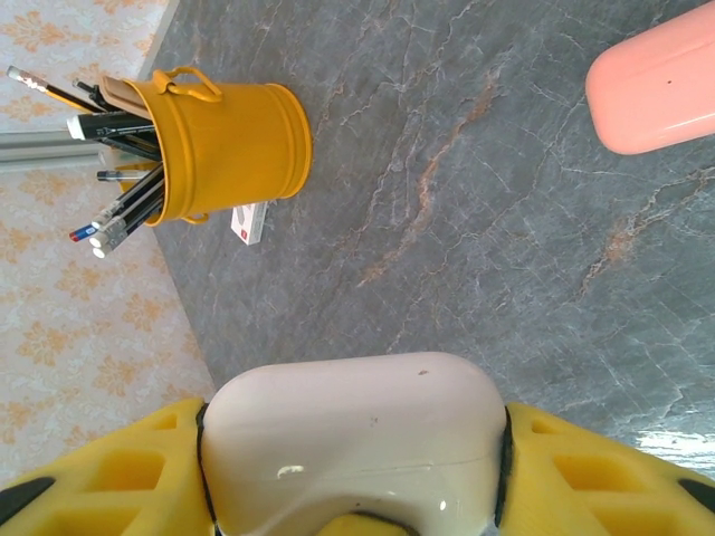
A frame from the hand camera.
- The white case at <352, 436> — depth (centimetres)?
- about 7.3 cm
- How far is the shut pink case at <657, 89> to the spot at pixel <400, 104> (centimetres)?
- about 14.2 cm
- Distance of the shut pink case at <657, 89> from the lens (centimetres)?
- about 16.3 cm
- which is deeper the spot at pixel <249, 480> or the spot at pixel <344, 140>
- the spot at pixel <344, 140>
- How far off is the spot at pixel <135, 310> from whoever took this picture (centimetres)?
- about 63.7 cm
